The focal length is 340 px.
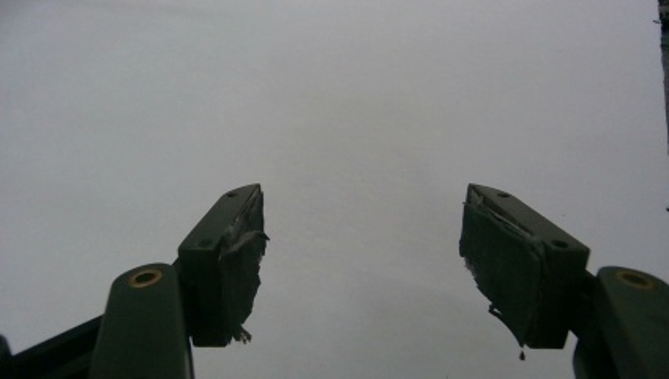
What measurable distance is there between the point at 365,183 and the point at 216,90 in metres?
0.119

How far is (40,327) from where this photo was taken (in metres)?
0.163

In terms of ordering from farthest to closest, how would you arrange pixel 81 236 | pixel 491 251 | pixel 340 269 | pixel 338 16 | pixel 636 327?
pixel 338 16 → pixel 81 236 → pixel 340 269 → pixel 491 251 → pixel 636 327

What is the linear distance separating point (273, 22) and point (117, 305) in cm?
23.2

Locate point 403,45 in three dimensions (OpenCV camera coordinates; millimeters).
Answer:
(45, -93, 220)

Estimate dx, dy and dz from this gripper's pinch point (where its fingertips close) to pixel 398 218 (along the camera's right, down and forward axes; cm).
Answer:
(2.2, 0.8, 5.4)

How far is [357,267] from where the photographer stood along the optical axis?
0.518 feet

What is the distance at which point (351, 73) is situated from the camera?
0.214 m

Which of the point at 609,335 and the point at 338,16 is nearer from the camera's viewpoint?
the point at 609,335

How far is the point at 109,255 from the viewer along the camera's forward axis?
0.176 m

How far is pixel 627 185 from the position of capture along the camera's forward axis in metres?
0.161

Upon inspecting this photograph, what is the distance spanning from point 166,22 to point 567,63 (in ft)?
0.913

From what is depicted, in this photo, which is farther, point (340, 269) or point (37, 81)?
point (37, 81)

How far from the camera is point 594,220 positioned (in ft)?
0.510

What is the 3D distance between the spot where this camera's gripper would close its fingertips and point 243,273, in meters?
0.045

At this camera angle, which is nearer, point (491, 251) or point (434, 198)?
point (491, 251)

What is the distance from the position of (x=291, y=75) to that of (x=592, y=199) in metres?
0.179

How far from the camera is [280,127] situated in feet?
0.660

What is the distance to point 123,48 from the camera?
0.836 ft

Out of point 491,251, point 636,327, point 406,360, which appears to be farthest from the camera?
point 406,360

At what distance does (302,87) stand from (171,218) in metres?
0.108

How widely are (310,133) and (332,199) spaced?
4.5 cm

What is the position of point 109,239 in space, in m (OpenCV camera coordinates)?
(-0.119, 0.027, 0.180)

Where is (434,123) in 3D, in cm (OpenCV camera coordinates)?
(5.6, -3.6, 19.0)

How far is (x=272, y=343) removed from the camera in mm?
147

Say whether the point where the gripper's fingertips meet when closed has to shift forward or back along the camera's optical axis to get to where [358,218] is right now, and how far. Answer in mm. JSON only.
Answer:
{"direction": "forward", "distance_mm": 57}

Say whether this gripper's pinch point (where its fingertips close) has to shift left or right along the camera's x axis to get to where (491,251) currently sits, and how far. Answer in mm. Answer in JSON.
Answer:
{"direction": "right", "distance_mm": 29}
